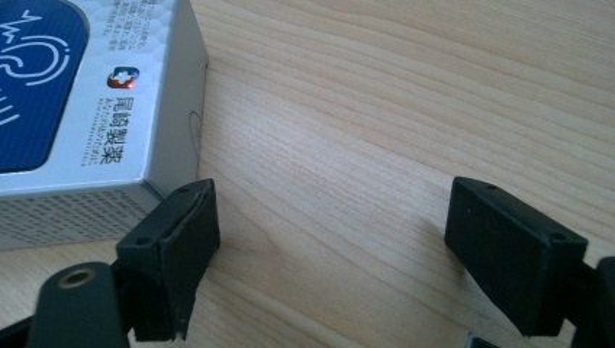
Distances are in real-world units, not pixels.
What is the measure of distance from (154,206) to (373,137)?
0.268ft

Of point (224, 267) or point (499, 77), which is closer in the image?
point (224, 267)

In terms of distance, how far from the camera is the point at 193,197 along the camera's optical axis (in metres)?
0.076

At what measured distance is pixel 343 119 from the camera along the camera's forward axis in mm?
128

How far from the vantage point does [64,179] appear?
0.079 m

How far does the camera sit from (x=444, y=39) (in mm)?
152

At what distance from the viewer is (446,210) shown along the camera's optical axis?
10.9 cm

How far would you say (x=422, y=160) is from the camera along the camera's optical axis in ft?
0.389

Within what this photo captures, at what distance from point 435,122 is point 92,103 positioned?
12.0 centimetres

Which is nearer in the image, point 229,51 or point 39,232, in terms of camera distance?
point 39,232

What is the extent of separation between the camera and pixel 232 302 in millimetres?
94

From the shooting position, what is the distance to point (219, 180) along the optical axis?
0.115m

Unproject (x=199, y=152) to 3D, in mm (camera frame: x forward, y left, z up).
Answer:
(121, 41, 8)

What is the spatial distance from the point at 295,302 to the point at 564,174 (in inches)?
4.26

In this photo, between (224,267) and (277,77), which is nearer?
(224,267)

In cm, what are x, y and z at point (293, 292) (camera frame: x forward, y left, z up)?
(9.5, 0.4, -3.6)

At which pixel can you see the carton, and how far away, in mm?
(87,109), 90 mm

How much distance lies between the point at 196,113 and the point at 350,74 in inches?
2.68
